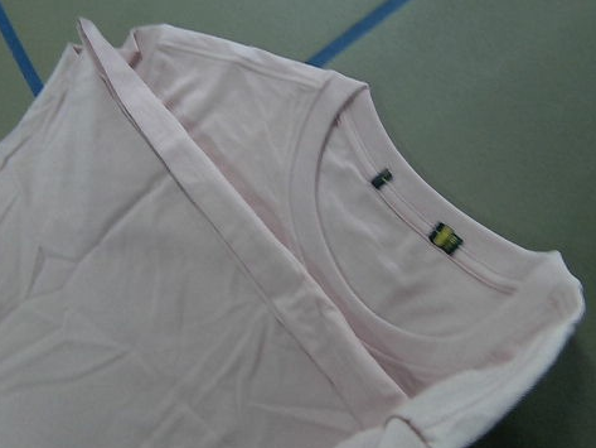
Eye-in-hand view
**Checking: how far is pixel (505, 224) from pixel (301, 124), in centimetres? Tell me briefly.**
Somewhere around 13.5 centimeters.

**Is the distance from the camera to pixel (301, 124) smaller than the distance from the camera to pixel (498, 425)? True or false?**
false

**how far away is pixel (468, 128) from pixel (474, 145)
Measure in centimetres. Tell me briefly.**
1.1 centimeters

**Which is the more faraway one, pixel (474, 145) or pixel (211, 96)? Answer in a sentence.**
Pixel (211, 96) is further away.

**How much distance separates the camera from pixel (468, 128), in centimetres? Tell me briefly.**
Depth: 33.0 centimeters.

**Guess how far pixel (505, 224) is from the lens. Measure in centimetres. Tell me briefly.**
31.6 centimeters or so.

**Depth estimate for pixel (248, 207), please. Measure in centimetres. Tell me briefly.**
Depth: 36.1 centimeters.

